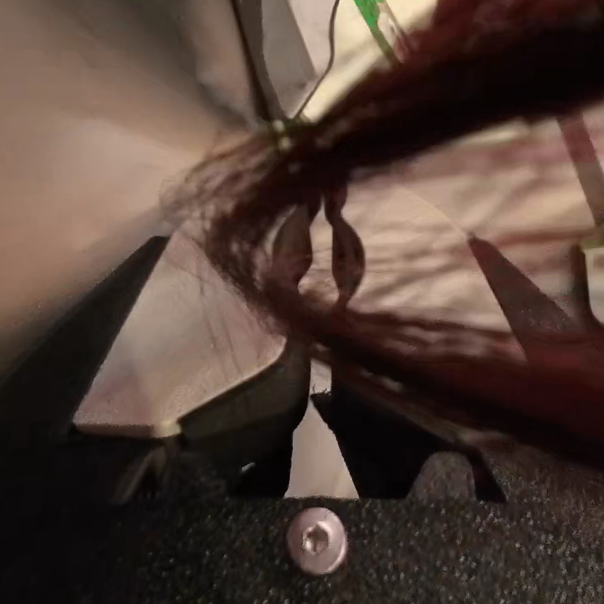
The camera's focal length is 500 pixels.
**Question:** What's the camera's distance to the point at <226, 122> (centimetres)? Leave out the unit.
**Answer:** 14.1

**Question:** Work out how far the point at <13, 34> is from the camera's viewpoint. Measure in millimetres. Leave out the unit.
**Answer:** 107

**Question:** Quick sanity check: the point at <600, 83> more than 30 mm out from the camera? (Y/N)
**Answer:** Y.

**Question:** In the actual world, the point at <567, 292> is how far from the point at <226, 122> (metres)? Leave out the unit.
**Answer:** 0.209

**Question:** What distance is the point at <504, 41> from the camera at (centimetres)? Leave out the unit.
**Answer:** 5.9

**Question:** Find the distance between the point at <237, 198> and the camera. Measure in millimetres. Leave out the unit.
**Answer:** 105

